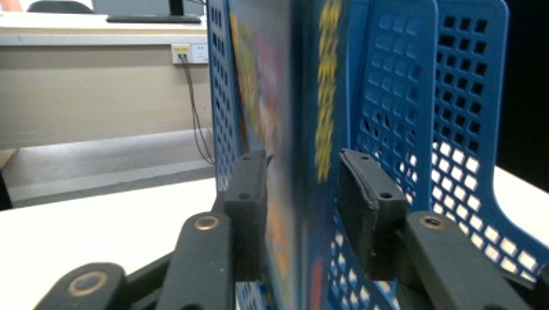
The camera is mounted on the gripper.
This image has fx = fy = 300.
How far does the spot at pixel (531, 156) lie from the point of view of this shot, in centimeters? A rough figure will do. About 119 centimeters.
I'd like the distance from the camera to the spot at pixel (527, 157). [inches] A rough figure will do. Somewhere near 48 inches.
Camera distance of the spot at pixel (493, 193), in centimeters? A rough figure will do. I'd say 29 centimeters.
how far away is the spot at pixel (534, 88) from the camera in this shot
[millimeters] The spot at pixel (534, 88) sits about 1160 millimeters away.
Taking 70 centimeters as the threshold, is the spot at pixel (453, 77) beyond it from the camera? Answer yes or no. No.
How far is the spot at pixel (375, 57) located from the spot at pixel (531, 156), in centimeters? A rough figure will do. Straight line: 129 centimeters.
